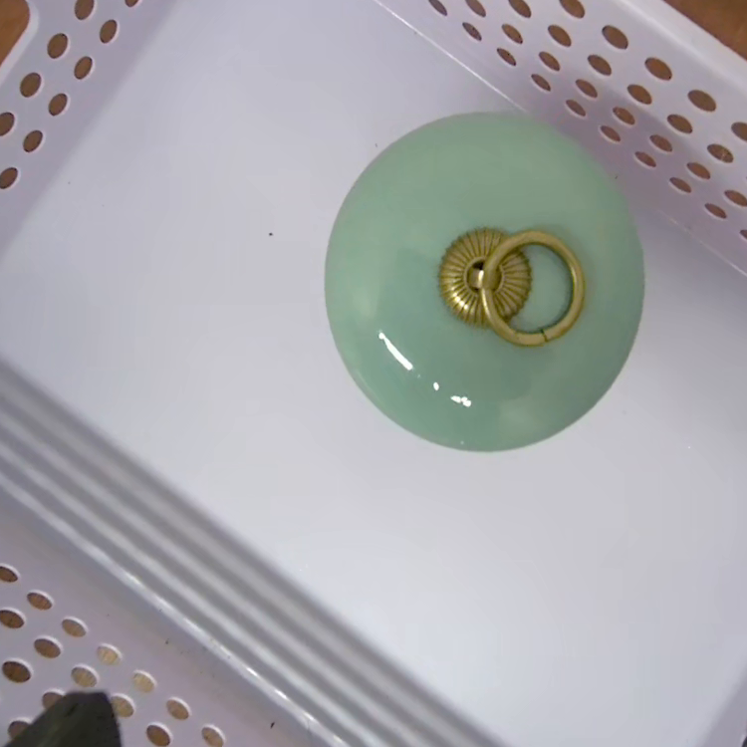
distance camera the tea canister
6.3 inches
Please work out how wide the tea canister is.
3.0 inches
